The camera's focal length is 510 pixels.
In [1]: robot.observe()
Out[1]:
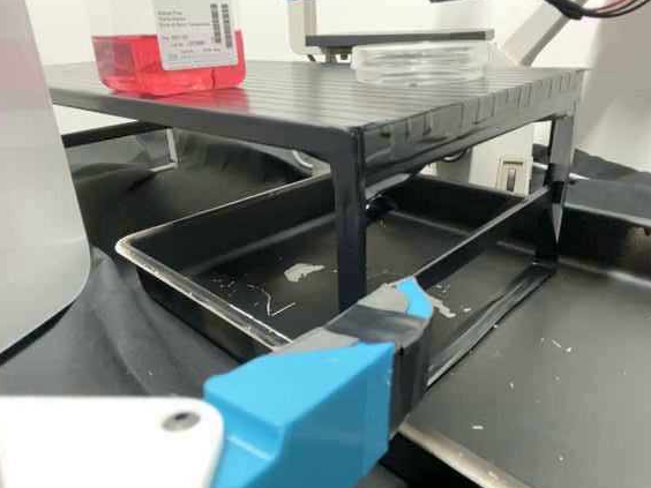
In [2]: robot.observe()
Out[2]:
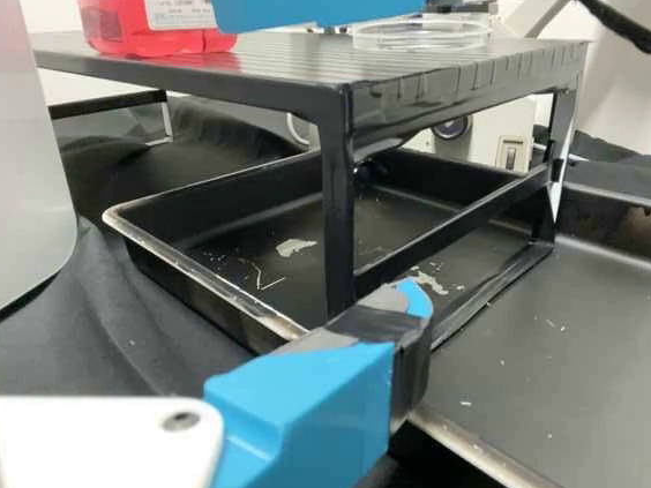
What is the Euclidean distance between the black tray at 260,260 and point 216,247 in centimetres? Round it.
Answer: approx 4 cm
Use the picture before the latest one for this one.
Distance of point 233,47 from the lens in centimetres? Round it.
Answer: Estimated at 32 cm.
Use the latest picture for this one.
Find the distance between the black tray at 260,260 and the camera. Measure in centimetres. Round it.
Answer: Its depth is about 40 cm.
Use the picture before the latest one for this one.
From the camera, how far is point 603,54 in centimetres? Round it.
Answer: 64 cm or so.
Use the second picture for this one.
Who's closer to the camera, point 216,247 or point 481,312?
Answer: That would be point 481,312.
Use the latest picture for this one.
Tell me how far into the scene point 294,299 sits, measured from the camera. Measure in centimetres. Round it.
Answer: Point 294,299 sits about 34 cm away.
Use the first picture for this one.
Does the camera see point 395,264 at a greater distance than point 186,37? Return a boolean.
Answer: true
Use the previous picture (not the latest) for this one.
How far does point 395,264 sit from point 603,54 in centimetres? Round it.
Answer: Best guess: 44 cm.
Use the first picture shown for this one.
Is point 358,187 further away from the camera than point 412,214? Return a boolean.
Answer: false
